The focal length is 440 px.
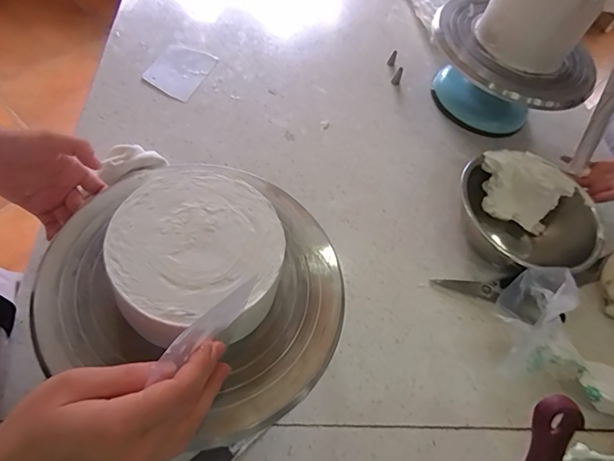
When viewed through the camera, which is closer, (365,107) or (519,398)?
(519,398)

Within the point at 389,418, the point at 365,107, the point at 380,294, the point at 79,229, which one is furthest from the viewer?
the point at 365,107

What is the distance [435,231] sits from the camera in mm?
698

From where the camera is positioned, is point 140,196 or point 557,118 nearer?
point 140,196

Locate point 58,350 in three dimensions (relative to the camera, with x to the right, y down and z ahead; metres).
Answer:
(-0.215, 0.104, 0.372)

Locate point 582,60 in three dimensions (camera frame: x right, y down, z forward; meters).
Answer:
(0.496, -0.306, 0.799)

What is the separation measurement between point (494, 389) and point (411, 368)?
110 millimetres

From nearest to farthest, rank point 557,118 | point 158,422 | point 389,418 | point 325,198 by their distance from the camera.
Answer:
point 158,422 → point 389,418 → point 325,198 → point 557,118

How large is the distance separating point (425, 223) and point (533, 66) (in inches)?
12.49

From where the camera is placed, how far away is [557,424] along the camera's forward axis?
0.868 feet

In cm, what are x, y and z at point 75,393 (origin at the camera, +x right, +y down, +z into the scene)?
(-14.0, 9.9, 26.0)

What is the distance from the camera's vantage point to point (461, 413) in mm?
548

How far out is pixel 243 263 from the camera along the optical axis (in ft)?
1.22

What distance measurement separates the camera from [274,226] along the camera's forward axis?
0.40 meters

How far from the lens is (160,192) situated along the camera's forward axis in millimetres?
391

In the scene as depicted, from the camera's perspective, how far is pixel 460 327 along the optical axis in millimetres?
615

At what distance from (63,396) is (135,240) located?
0.14m

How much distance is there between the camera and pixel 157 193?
390 millimetres

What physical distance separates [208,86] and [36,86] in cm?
129.1

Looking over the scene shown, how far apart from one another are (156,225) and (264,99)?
0.46 m

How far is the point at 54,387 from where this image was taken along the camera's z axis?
261mm

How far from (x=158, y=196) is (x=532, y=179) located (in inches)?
22.53
